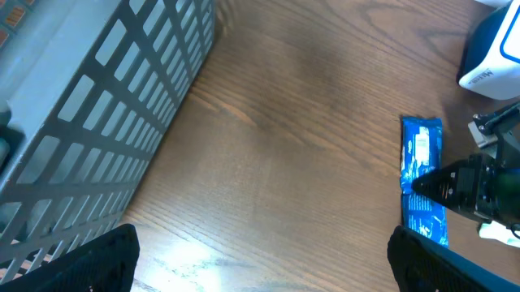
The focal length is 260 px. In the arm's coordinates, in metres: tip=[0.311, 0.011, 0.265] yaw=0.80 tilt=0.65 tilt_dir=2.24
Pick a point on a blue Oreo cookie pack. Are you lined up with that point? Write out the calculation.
Blue Oreo cookie pack: at (423, 212)
Spot straight below the gripper: (240, 208)
Gap right in the picture ≈ 0.255 m
Gap up in the picture ≈ -0.002 m
Picture right, in the arm's axes = (cos(yaw), sin(yaw)) = (cos(0.80), sin(0.80)) = (0.697, 0.717)
Picture up, in the arm's axes = (-sin(yaw), cos(yaw)) = (-0.717, 0.697)
Move = gap right × picture right + gap up × picture up = 0.255 × (0.697, 0.717) + (-0.002) × (-0.717, 0.697) = (0.179, 0.181) m
New position = tip + move = (0.311, 0.011) + (0.179, 0.181) = (0.490, 0.192) m
Length of the move = √(0.179² + 0.181²) = 0.255 m
Lined up (within 0.02 m)? 0.255 ≥ 0.02, so no
